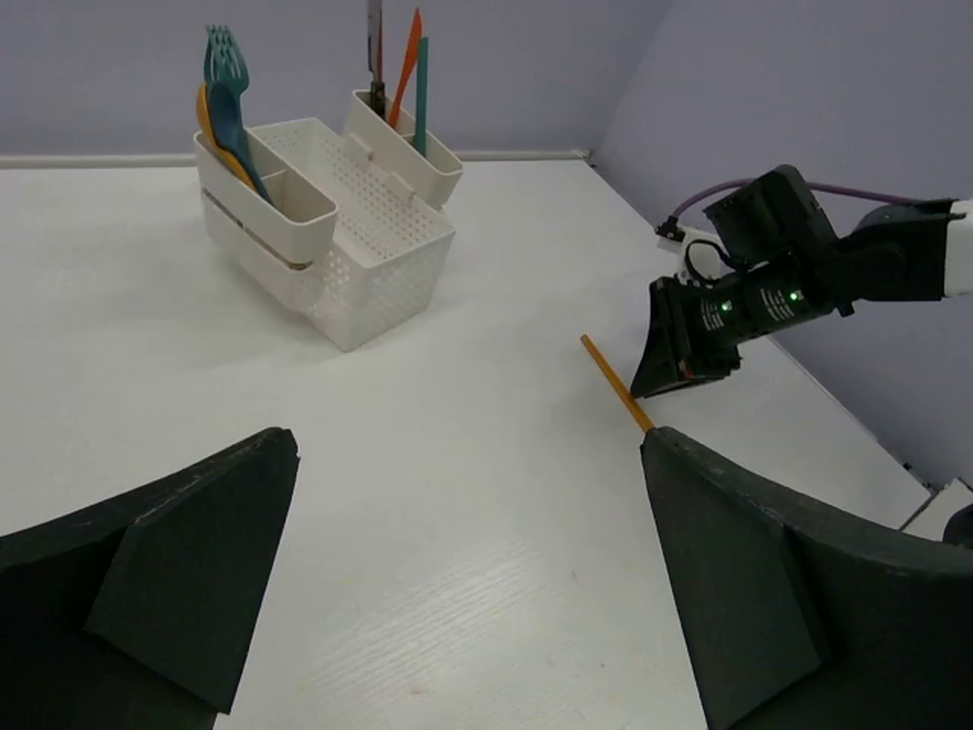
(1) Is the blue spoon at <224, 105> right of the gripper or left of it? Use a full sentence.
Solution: Compared with the jaws, the blue spoon at <224, 105> is off to the left.
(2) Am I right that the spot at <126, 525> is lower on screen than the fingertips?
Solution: Yes.
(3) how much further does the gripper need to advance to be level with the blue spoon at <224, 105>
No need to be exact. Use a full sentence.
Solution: Depth-wise, along the approach, the blue spoon at <224, 105> lies in front of the fingers by 33 centimeters.
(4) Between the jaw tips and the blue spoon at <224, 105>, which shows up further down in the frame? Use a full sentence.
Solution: In the frame, the jaw tips appear further down.
